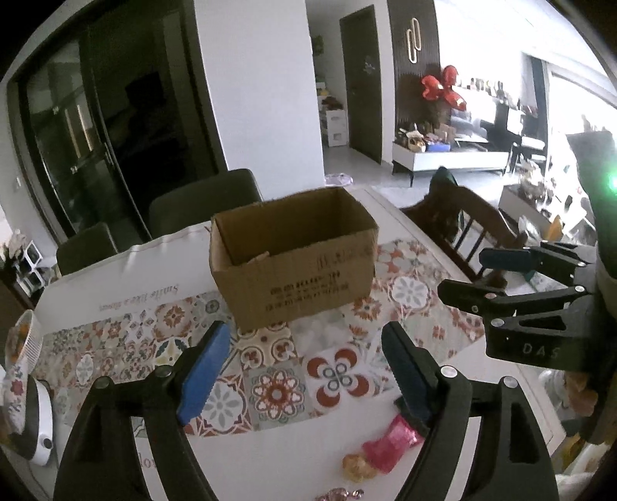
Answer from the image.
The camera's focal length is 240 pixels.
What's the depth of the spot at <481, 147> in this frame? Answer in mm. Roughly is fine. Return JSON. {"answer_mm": 2195}
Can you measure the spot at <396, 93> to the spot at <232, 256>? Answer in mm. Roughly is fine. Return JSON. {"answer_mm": 2441}
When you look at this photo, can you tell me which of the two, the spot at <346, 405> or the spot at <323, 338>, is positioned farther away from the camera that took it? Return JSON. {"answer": "spot at <323, 338>"}
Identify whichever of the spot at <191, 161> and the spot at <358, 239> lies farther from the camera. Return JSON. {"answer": "spot at <191, 161>"}
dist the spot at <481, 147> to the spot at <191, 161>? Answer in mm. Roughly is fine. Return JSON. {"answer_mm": 3289}
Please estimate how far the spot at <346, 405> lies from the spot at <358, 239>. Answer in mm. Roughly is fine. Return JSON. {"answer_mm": 227}
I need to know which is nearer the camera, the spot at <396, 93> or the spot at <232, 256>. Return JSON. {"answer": "spot at <232, 256>"}
